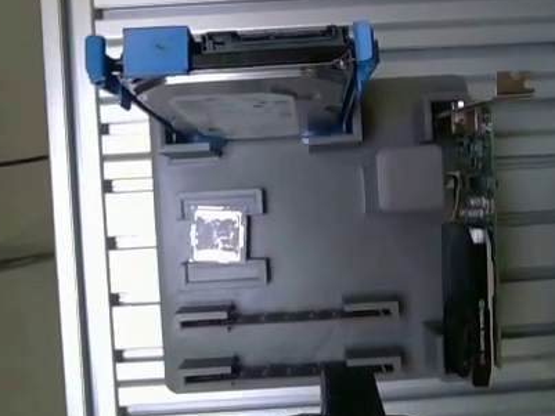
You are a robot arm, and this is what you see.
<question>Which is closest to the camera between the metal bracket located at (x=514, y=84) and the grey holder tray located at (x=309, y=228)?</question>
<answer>The metal bracket.</answer>
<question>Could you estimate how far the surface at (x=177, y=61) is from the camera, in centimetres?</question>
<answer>22.1 centimetres.</answer>
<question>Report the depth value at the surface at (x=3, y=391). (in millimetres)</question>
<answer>1214 millimetres.</answer>
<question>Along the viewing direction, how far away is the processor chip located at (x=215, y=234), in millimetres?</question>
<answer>361 millimetres.</answer>
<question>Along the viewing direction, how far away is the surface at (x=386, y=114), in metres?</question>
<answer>0.367 metres.</answer>
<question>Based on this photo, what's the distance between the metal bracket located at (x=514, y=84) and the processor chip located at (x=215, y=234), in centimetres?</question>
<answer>20.2 centimetres.</answer>
